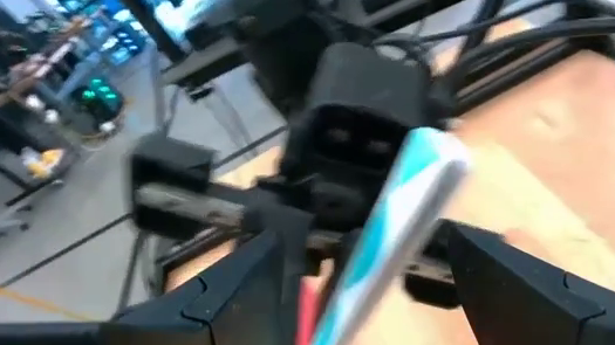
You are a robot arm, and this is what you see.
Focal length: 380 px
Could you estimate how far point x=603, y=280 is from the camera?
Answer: 317 millimetres.
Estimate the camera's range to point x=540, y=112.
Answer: 476 millimetres.
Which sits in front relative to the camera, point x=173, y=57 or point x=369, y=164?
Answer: Point x=369, y=164.
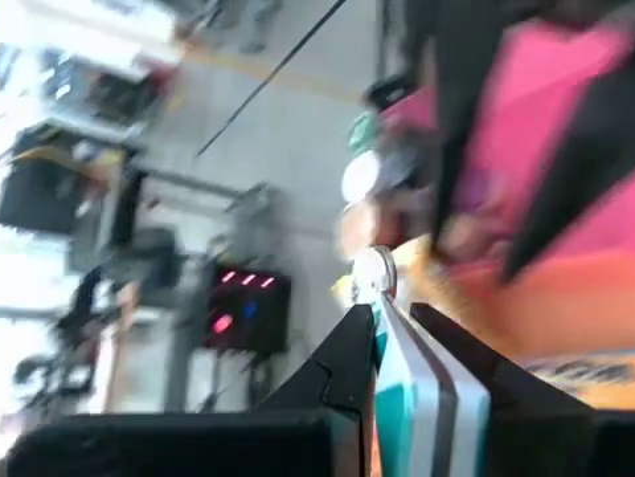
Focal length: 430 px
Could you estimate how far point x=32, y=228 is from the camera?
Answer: 2440 millimetres.
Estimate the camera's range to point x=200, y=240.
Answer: 3727 millimetres.
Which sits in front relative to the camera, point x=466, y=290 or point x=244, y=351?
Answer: Point x=466, y=290.
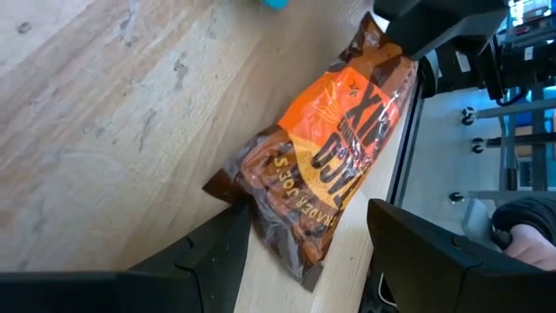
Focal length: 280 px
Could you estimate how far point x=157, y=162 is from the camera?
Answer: 95 millimetres.
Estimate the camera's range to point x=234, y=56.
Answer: 116 millimetres.
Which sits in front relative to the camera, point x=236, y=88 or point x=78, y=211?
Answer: Point x=78, y=211.
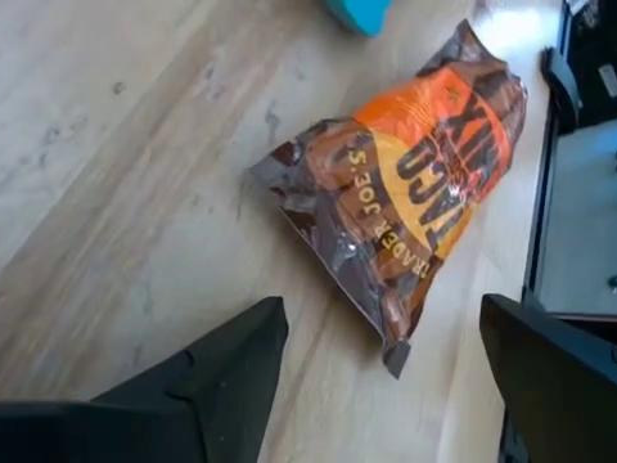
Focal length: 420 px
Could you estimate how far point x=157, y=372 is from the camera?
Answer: 68 millimetres.
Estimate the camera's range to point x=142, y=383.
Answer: 64 millimetres.
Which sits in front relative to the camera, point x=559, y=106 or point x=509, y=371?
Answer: Point x=509, y=371.
